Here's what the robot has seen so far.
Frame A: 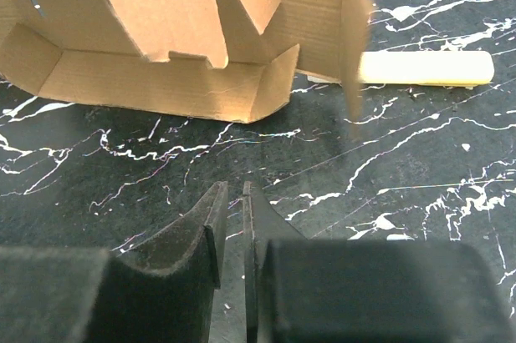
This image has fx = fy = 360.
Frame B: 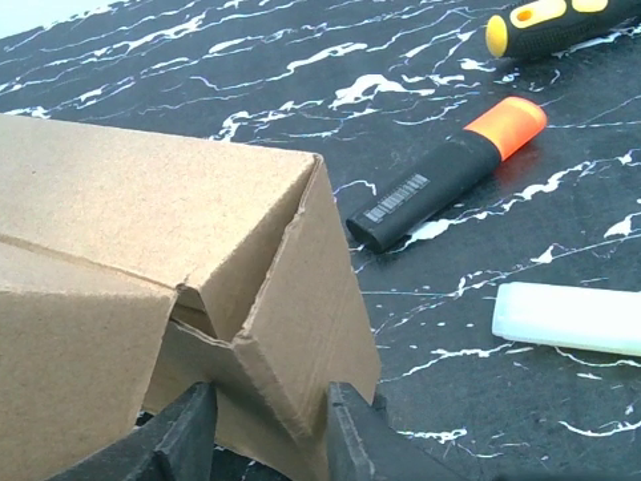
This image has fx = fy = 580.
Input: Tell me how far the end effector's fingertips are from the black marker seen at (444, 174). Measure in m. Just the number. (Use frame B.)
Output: 0.153
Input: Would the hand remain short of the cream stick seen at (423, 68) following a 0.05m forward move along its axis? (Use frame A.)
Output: Yes
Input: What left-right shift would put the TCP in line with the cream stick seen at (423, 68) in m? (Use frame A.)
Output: 0.122 right
